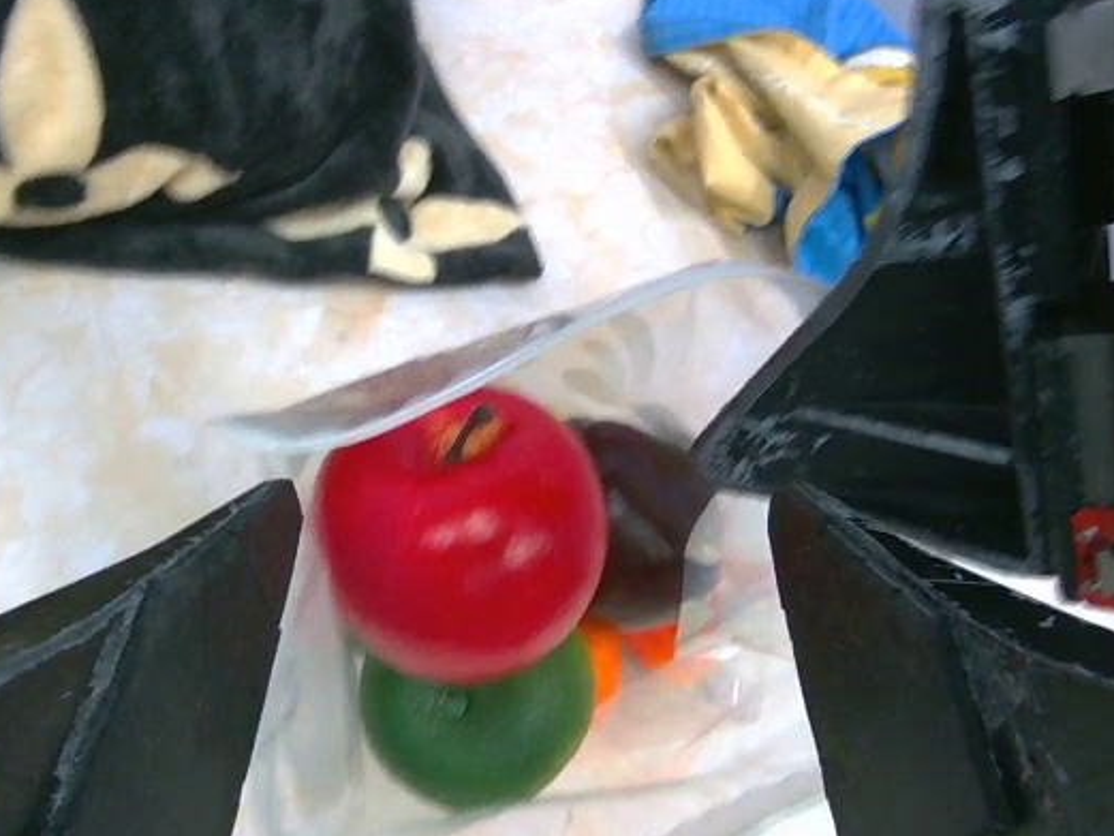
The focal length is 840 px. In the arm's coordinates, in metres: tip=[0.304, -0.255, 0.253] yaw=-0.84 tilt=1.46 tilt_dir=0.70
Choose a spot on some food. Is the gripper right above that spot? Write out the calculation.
Food: at (480, 747)
Where the gripper would land: (470, 617)
Gap right in the image: about 0.014 m
Gap up in the image: about -0.018 m
Image right, in the arm's axes = (cos(yaw), sin(yaw)) = (cos(-0.84), sin(-0.84)) = (0.667, -0.745)
Image up, in the arm's axes = (-sin(yaw), cos(yaw)) = (0.745, 0.667)
Move = gap right * image right + gap up * image up = 0.014 * (0.667, -0.745) + (-0.018) * (0.745, 0.667) = (-0.004, -0.022) m
New position = tip + move = (0.304, -0.255) + (-0.004, -0.022) = (0.300, -0.277) m
Distance to move = sqrt((-0.004)^2 + (-0.022)^2) = 0.022 m
Lined up (within 0.02 m)? 0.022 >= 0.02, so no
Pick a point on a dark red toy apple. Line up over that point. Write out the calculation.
Dark red toy apple: at (460, 522)
Where the gripper would land: (470, 617)
Gap right in the image: about -0.006 m
Gap up in the image: about 0.019 m
Image right, in the arm's axes = (cos(yaw), sin(yaw)) = (cos(-0.84), sin(-0.84)) = (0.667, -0.745)
Image up, in the arm's axes = (-sin(yaw), cos(yaw)) = (0.745, 0.667)
Move = gap right * image right + gap up * image up = -0.006 * (0.667, -0.745) + 0.019 * (0.745, 0.667) = (0.010, 0.017) m
New position = tip + move = (0.304, -0.255) + (0.010, 0.017) = (0.314, -0.238) m
Distance to move = sqrt(0.010^2 + 0.017^2) = 0.01972 m
Already lined up (within 0.02 m)? 0.01972 < 0.02, so yes
